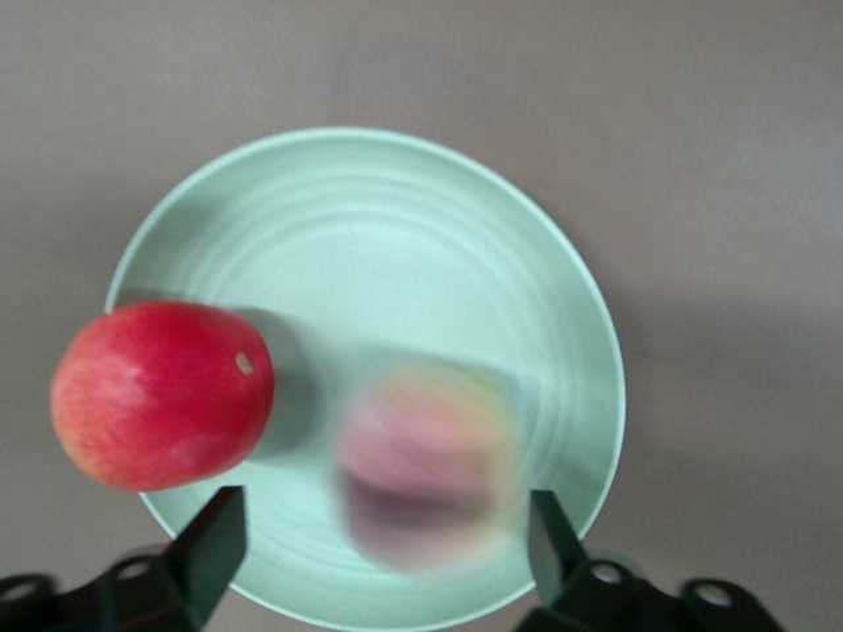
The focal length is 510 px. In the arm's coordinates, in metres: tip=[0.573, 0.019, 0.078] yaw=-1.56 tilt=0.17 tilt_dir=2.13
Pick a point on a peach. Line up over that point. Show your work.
Peach: at (424, 465)
Spot straight below the gripper: (418, 425)
Gap right in the image ≈ 0.003 m
Gap up in the image ≈ -0.018 m
Image right, in the arm's axes = (cos(yaw), sin(yaw)) = (cos(-1.56), sin(-1.56)) = (0.011, -1.000)
Image up, in the arm's axes = (-sin(yaw), cos(yaw)) = (1.000, 0.011)
Move = gap right × image right + gap up × image up = 0.003 × (0.011, -1.000) + (-0.018) × (1.000, 0.011) = (-0.018, -0.003) m
Target = tip + move = (0.573, 0.019) + (-0.018, -0.003) = (0.555, 0.016) m
Length of the move = √((-0.018)² + (-0.003)²) = 0.018 m
Lined up before moving (within 0.02 m)? 0.018 < 0.02, so yes
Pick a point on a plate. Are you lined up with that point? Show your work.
Plate: at (369, 236)
Spot straight below the gripper: (418, 425)
Gap right in the image ≈ -0.021 m
Gap up in the image ≈ 0.082 m
Image right, in the arm's axes = (cos(yaw), sin(yaw)) = (cos(-1.56), sin(-1.56)) = (0.011, -1.000)
Image up, in the arm's axes = (-sin(yaw), cos(yaw)) = (1.000, 0.011)
Move = gap right × image right + gap up × image up = -0.021 × (0.011, -1.000) + 0.082 × (1.000, 0.011) = (0.082, 0.022) m
Target = tip + move = (0.573, 0.019) + (0.082, 0.022) = (0.655, 0.041) m
Length of the move = √(0.082² + 0.022²) = 0.085 m
Lined up (within 0.02 m)? 0.085 ≥ 0.02, so no
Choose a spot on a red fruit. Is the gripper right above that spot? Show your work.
Red fruit: at (161, 391)
Spot straight below the gripper: (418, 425)
Gap right in the image ≈ -0.077 m
Gap up in the image ≈ 0.035 m
Image right, in the arm's axes = (cos(yaw), sin(yaw)) = (cos(-1.56), sin(-1.56)) = (0.011, -1.000)
Image up, in the arm's axes = (-sin(yaw), cos(yaw)) = (1.000, 0.011)
Move = gap right × image right + gap up × image up = -0.077 × (0.011, -1.000) + 0.035 × (1.000, 0.011) = (0.034, 0.077) m
Target = tip + move = (0.573, 0.019) + (0.034, 0.077) = (0.607, 0.096) m
Length of the move = √(0.034² + 0.077²) = 0.084 m
Lined up (within 0.02 m)? 0.084 ≥ 0.02, so no
